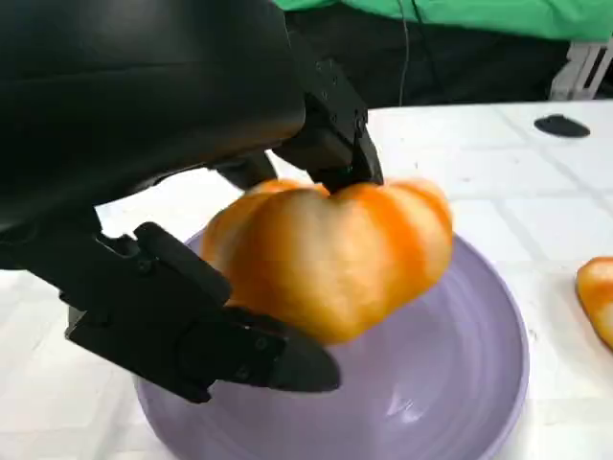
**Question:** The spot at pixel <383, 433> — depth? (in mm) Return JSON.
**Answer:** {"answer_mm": 168}

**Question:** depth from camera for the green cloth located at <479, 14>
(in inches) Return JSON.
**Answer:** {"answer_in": 23.0}

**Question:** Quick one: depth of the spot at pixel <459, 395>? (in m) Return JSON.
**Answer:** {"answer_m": 0.175}

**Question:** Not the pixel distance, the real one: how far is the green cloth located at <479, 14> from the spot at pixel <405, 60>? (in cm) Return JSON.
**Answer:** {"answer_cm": 12.6}

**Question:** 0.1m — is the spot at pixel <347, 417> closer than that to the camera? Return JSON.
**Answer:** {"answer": false}

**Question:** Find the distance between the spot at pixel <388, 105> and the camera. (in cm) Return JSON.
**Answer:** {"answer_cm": 67.2}

